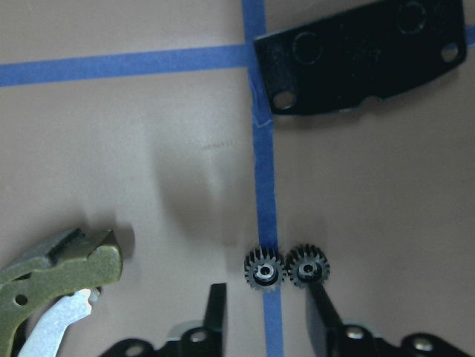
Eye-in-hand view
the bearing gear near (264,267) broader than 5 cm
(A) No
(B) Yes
(A)
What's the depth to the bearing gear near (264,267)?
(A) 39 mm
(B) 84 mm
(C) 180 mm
(C)
